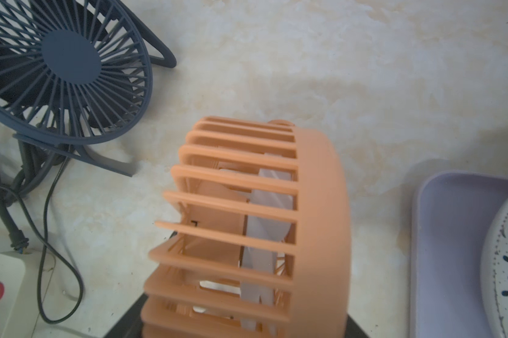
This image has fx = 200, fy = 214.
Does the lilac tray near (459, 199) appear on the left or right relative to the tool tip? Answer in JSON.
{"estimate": "right"}
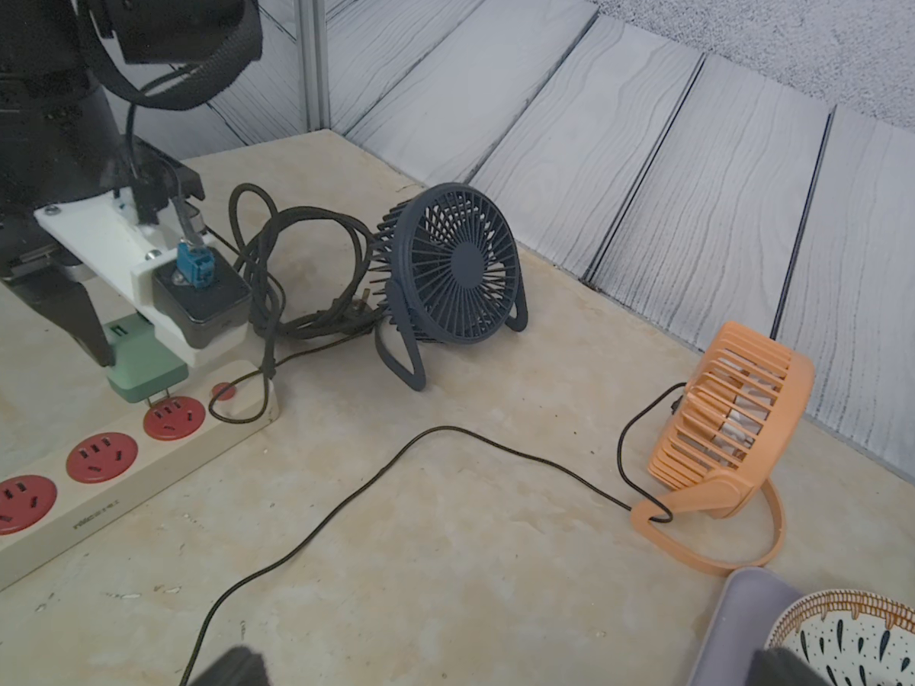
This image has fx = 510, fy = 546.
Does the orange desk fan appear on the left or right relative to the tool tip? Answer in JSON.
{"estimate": "right"}
